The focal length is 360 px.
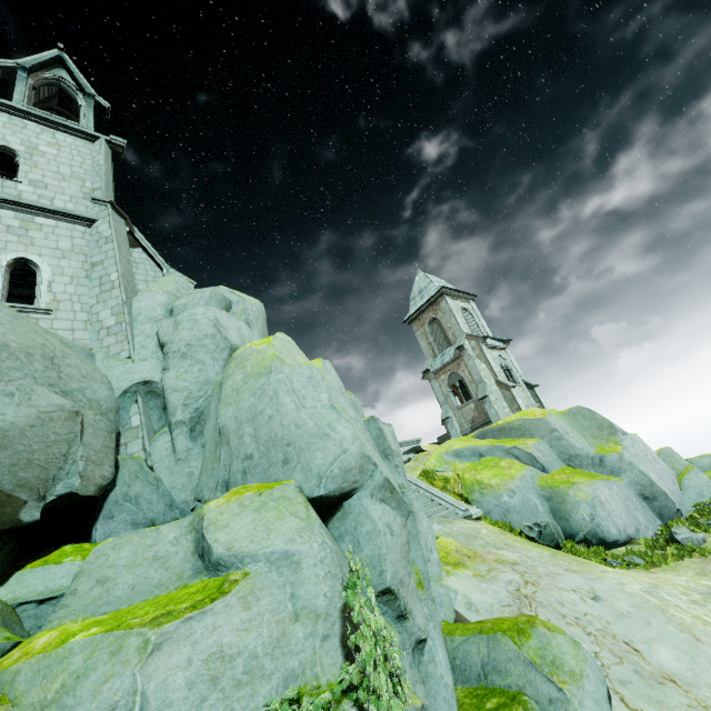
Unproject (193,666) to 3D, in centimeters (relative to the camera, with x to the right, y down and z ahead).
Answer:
(-162, 312, 357)

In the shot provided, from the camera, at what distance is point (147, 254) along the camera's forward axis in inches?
690

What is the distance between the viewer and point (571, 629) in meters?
7.86

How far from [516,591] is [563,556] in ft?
12.8

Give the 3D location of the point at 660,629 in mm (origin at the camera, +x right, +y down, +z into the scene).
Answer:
(6856, 6156, 7992)

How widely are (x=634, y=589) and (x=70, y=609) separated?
502 inches

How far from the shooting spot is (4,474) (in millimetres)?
5426

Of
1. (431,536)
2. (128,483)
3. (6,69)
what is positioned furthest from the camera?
(6,69)

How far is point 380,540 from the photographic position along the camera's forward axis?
20.4 feet

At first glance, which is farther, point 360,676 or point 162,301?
point 162,301

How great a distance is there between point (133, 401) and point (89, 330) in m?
3.22

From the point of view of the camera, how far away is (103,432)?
24.5 feet

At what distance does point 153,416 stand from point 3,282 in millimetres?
6051

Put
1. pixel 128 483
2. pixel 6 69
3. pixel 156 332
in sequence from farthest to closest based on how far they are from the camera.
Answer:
pixel 6 69
pixel 156 332
pixel 128 483

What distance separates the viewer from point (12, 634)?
15.2 ft

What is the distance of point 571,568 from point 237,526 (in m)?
10.5

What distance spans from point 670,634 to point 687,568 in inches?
271

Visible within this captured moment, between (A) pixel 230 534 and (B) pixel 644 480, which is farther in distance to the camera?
(B) pixel 644 480

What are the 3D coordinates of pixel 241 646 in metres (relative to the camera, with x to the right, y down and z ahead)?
(-1.23, 3.15, 3.85)

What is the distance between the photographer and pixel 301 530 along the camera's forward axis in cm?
507

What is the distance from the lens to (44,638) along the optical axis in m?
4.27

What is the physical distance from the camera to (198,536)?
16.7 feet
